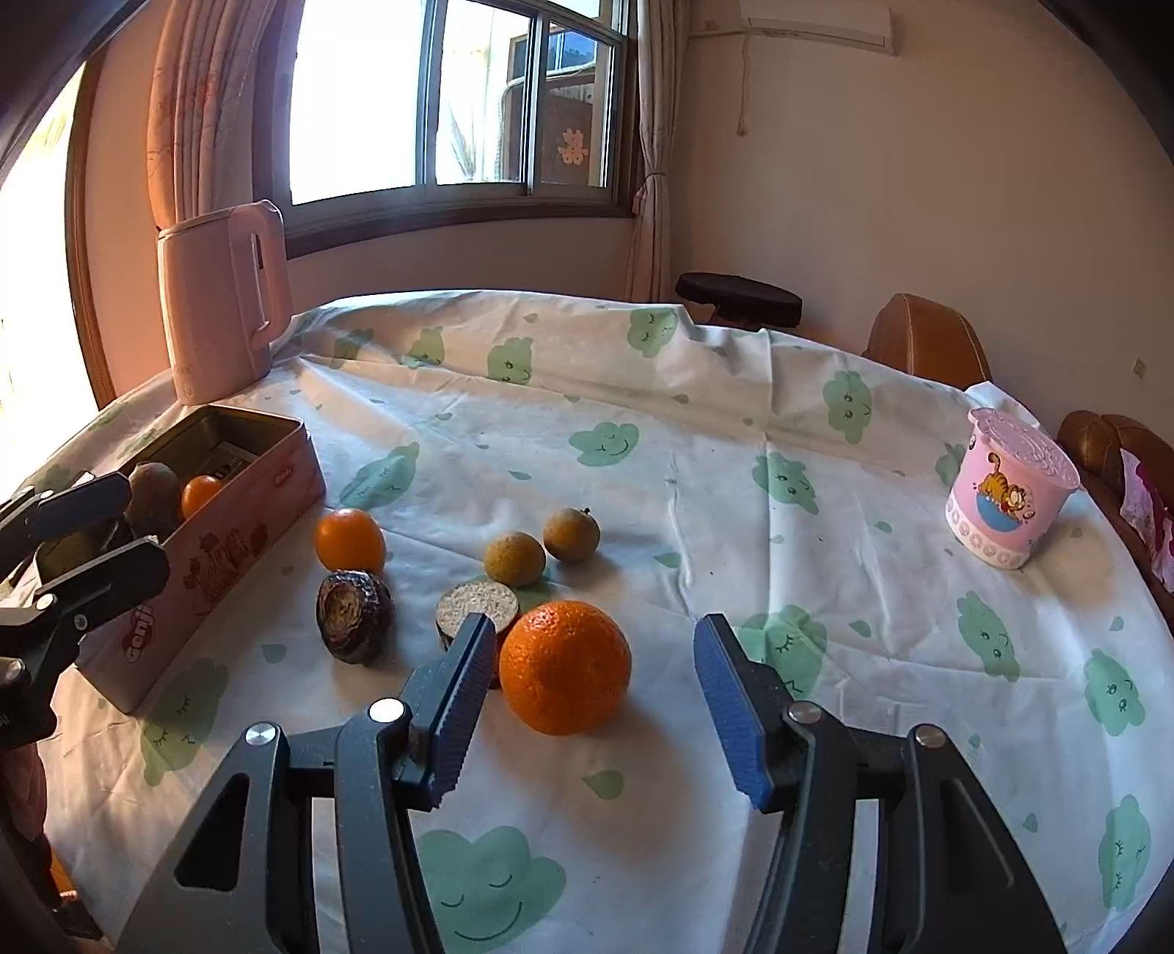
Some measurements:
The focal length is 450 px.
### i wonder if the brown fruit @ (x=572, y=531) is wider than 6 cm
No

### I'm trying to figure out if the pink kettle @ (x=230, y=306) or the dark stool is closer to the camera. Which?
Should be the pink kettle.

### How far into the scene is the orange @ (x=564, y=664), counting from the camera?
Close to 13.2 cm.

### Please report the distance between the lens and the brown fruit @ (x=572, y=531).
I'd estimate 20.5 cm.

